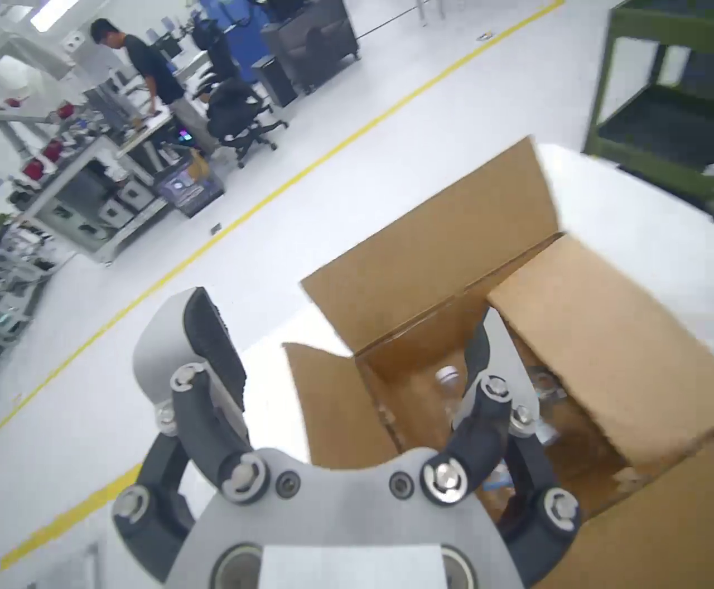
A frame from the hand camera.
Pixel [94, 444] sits 154.3 centimetres from the camera.
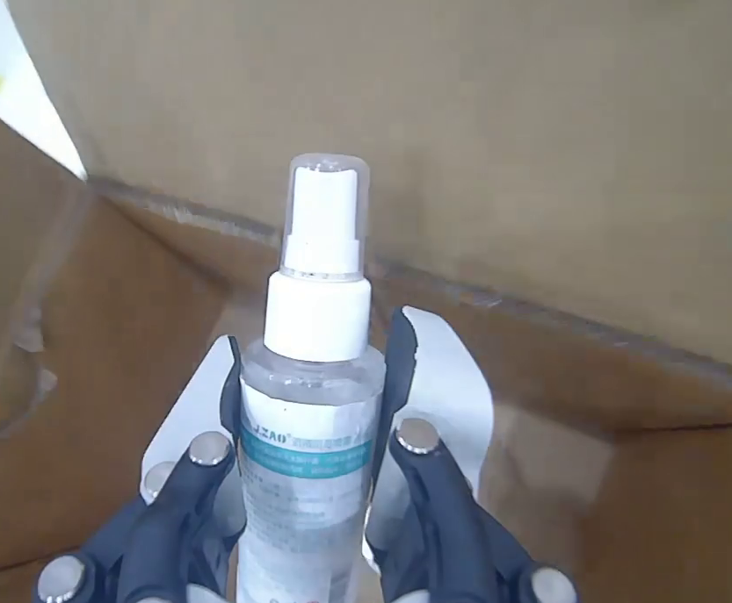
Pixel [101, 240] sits 21.0 centimetres from the camera.
